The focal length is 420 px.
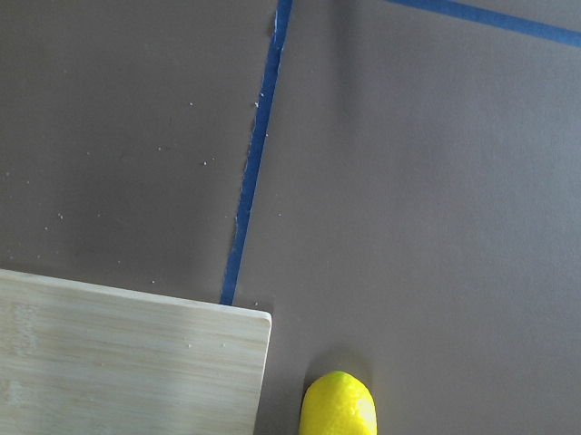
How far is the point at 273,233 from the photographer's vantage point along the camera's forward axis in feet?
1.023

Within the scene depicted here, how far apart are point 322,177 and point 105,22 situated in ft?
0.620

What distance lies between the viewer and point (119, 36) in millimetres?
297

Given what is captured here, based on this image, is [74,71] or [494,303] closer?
[74,71]

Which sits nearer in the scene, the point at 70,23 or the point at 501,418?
the point at 70,23

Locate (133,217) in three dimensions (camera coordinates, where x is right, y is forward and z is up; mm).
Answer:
(-116, 307, -1)

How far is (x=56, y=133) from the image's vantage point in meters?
0.301

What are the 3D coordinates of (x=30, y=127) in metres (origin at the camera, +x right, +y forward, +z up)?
(-0.187, 0.300, 0.064)

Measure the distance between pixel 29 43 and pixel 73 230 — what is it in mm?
136

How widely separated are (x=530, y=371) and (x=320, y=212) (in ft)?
0.682

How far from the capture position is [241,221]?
0.310 metres

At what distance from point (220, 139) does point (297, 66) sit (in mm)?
76

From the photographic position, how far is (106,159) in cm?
30.4

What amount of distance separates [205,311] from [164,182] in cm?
9.8

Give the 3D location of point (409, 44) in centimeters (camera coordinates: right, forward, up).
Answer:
(8.6, 30.4, 12.4)

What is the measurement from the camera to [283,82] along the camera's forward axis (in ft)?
0.995

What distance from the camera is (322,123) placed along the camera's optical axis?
30.7cm

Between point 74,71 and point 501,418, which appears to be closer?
point 74,71

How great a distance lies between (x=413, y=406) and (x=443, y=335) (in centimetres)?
6.0

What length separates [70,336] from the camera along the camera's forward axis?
11.75 inches

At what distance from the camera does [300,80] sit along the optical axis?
303 mm
